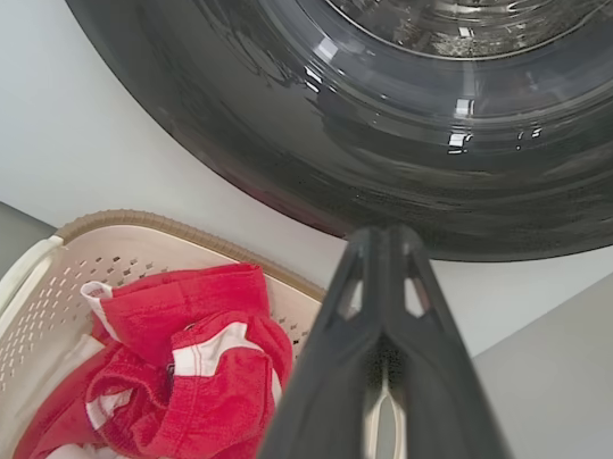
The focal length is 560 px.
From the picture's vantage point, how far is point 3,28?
40.6 cm

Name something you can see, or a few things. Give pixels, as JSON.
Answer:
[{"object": "basket", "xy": [5, 330]}]

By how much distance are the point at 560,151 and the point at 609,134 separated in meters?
0.03

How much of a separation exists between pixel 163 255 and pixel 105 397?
0.11 meters

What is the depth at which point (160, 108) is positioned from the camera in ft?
1.24

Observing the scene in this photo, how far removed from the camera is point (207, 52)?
34.8 centimetres

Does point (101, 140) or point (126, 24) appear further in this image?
point (101, 140)

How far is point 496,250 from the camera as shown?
0.40 meters

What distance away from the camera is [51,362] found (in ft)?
1.55

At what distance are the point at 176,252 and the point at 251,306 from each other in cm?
7.5

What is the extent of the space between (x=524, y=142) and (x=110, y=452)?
0.35 meters

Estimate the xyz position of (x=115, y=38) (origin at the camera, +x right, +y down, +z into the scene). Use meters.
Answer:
(-0.115, -0.117, 0.347)

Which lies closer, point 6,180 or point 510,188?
point 510,188

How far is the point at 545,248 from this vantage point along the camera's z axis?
1.257ft

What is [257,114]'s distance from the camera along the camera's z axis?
0.37 metres

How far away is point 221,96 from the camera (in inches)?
14.39

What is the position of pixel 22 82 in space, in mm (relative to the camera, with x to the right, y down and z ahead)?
(-210, -111, 439)
